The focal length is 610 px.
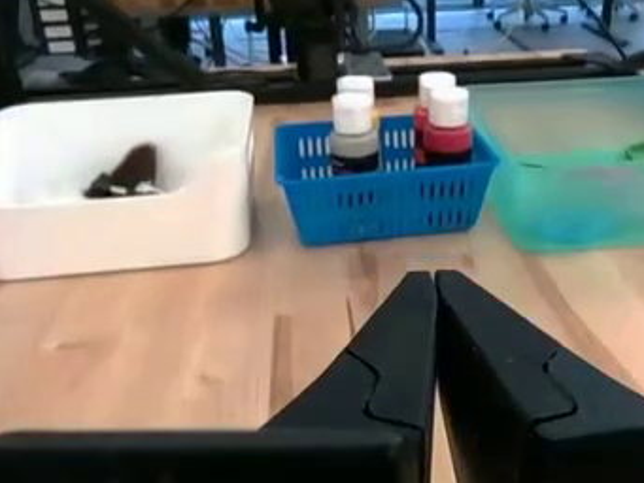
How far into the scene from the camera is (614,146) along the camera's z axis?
550 mm

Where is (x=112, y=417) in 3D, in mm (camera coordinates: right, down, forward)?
(-101, 85, 316)

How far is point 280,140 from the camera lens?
1.532 ft

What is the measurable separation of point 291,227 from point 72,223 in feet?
0.488

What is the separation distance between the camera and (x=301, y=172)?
19.82 inches

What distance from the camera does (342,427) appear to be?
60 millimetres

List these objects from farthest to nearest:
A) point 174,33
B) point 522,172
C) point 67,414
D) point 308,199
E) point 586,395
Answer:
point 174,33 → point 308,199 → point 522,172 → point 67,414 → point 586,395

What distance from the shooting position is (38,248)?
41.8 cm

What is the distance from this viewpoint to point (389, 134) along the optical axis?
1.655 feet

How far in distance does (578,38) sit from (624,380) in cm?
431.6

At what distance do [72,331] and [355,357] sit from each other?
341 mm

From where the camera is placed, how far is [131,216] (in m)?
0.408

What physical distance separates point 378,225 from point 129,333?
17.4cm

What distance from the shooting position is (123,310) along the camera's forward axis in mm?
393

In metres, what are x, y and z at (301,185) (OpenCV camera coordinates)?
(-0.012, -0.037, 0.404)

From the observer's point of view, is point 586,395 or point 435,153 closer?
point 586,395

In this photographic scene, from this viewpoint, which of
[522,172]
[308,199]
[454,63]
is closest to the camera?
[522,172]

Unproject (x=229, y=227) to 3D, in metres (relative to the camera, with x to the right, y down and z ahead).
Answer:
(-0.060, -0.010, 0.417)

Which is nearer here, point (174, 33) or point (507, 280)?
point (507, 280)

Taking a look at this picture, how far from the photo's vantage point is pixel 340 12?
688 mm

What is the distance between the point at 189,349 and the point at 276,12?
0.449 m

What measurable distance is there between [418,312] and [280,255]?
1.146 ft

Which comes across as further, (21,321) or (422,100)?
(422,100)
